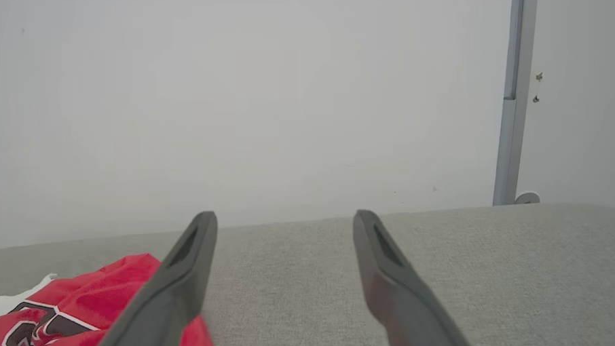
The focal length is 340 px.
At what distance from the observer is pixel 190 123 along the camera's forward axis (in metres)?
0.579

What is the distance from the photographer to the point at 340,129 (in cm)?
58.3

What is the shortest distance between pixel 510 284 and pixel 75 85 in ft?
2.244

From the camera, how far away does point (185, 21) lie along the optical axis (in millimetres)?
515

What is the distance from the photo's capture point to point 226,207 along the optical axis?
0.641 metres

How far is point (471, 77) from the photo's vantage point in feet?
1.803

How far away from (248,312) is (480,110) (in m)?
0.480

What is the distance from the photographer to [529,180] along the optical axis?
66.0 centimetres

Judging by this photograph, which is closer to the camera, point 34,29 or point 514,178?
point 34,29

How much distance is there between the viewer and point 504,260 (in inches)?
14.16

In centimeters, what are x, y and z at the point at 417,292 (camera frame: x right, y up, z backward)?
(2.4, -2.6, -7.8)

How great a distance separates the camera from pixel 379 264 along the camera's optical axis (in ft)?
0.284

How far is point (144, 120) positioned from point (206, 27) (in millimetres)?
198

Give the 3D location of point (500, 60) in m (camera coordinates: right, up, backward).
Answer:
(0.297, 0.175, -0.539)

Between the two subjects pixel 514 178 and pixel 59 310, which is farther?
pixel 514 178

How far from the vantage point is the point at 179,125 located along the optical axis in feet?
1.906

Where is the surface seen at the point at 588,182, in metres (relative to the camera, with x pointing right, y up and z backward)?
(0.520, -0.017, -0.661)

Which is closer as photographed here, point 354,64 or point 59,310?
point 59,310

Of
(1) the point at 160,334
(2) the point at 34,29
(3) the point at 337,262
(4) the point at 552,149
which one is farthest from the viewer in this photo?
(4) the point at 552,149

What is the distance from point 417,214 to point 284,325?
24.4 centimetres

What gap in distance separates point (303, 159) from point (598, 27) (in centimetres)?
51.4

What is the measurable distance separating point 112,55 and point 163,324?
0.597 m

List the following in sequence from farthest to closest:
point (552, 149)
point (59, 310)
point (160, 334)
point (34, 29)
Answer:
point (552, 149)
point (34, 29)
point (59, 310)
point (160, 334)
